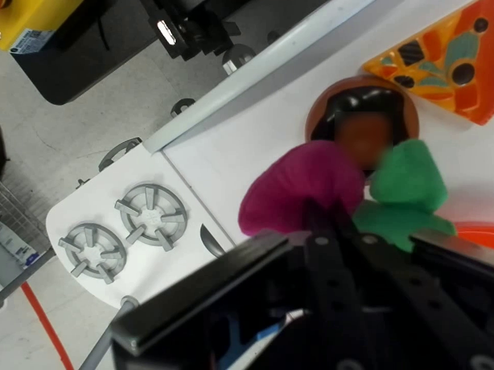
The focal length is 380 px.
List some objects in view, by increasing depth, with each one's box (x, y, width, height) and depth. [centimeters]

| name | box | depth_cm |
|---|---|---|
| brown toy donut | [306, 75, 113, 97] | 19.5 |
| white toy stove | [46, 145, 188, 163] | 74.3 |

